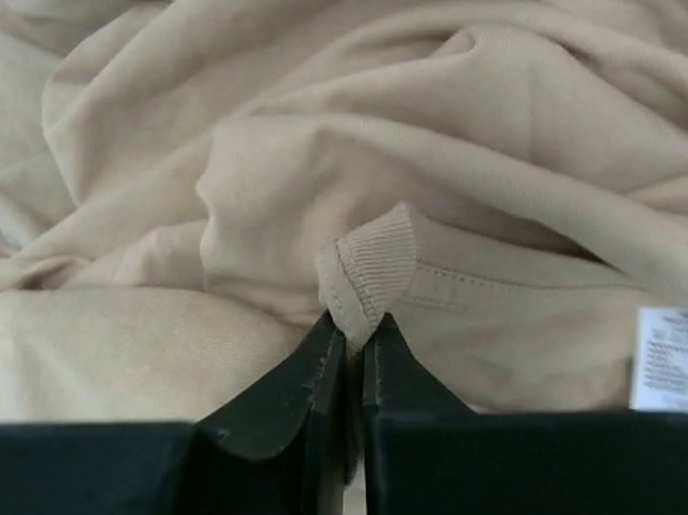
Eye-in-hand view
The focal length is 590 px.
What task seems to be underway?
Handling a garment, perhaps to fold or spread it
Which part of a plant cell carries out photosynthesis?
The chloroplast
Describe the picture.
A dark two-fingered gripper pinches a ribbed edge of a rumpled beige garment, with a white printed label visible at the right.
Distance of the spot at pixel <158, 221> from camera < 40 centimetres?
Yep
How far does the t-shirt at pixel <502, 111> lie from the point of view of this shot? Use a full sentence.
From where the picture was taken, the t-shirt at pixel <502, 111> is about 14.3 centimetres away.
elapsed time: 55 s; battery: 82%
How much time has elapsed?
55 seconds have elapsed.
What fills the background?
Crumpled fabric fills nearly the whole view, so the surface beneath it can't really be seen.
